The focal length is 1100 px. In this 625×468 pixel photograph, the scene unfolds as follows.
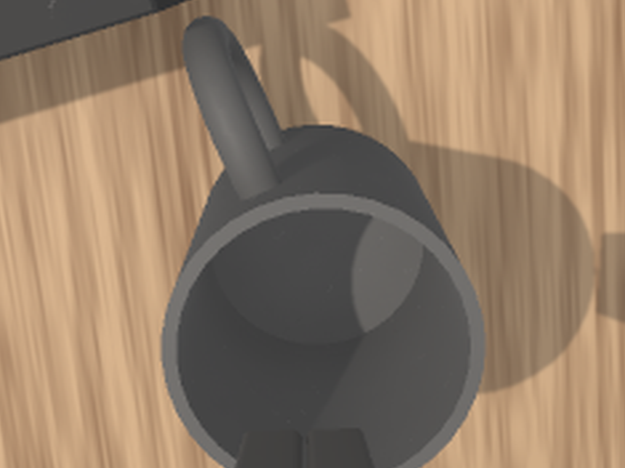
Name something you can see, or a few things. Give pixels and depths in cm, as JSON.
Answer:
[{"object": "mug", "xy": [315, 285], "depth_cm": 30.7}]

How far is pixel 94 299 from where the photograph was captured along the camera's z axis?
311 mm

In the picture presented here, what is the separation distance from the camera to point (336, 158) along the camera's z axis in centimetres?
25.0

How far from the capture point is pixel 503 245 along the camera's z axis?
12.16 inches

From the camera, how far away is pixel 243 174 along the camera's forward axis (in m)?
0.223

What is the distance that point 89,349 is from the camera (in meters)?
0.315

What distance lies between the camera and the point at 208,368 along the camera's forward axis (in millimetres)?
252

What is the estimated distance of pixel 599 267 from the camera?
0.311 m
